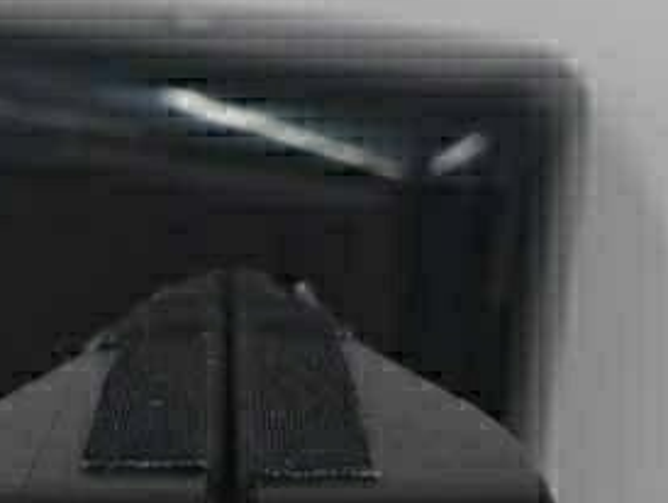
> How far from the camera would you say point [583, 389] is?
76.5 cm
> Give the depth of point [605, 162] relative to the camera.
74.2 cm
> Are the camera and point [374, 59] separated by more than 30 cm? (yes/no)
yes
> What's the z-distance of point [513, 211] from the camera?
61.5 cm
